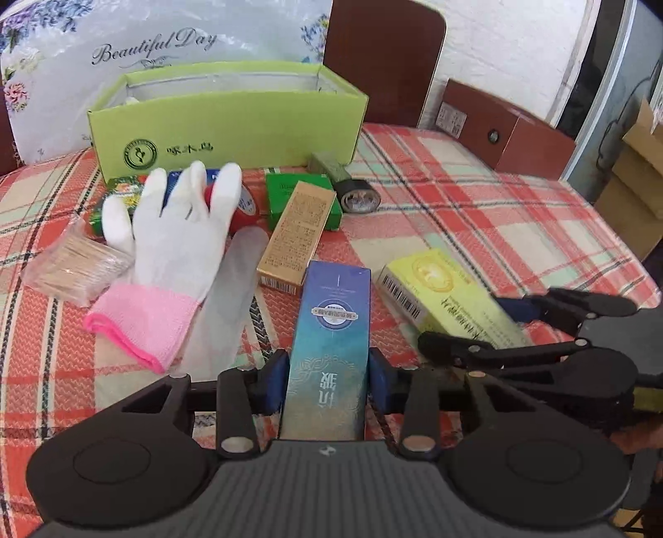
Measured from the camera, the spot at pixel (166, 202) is 218 millimetres away.
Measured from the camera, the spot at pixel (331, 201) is 221 millimetres away.
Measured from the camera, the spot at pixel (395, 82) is 432 millimetres away.
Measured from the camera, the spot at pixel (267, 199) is 274 millimetres away.
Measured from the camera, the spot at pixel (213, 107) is 235 millimetres away.
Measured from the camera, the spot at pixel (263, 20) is 294 millimetres away.
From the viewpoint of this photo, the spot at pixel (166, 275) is 185 millimetres away.
